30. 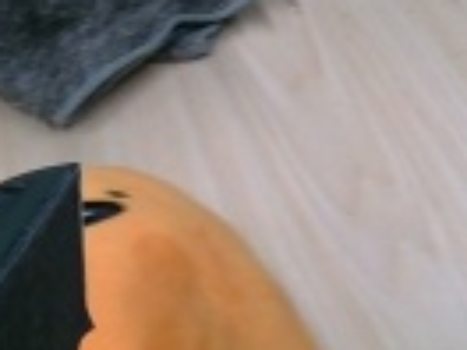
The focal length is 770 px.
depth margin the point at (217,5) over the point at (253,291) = 19.4 cm.
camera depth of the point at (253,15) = 41.2 cm.
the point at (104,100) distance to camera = 37.1 cm.
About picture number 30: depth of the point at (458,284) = 28.6 cm.
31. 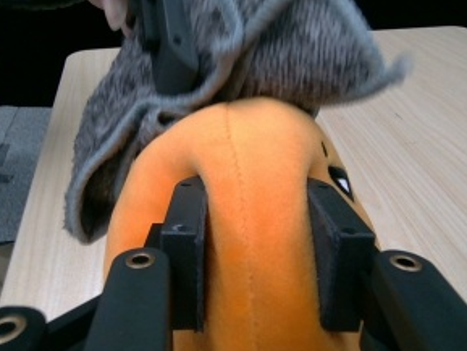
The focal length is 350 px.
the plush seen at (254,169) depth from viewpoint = 8.1 cm.
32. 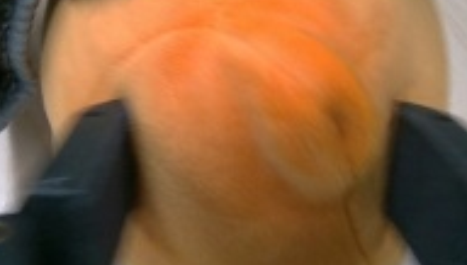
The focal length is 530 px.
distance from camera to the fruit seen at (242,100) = 8.2 cm.
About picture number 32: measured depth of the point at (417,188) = 8.8 cm.
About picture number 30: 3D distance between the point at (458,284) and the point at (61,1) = 22.9 cm.
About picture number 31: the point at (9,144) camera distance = 136.5 cm.
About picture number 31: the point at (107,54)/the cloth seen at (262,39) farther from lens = The point at (107,54).
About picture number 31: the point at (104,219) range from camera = 15.6 cm.
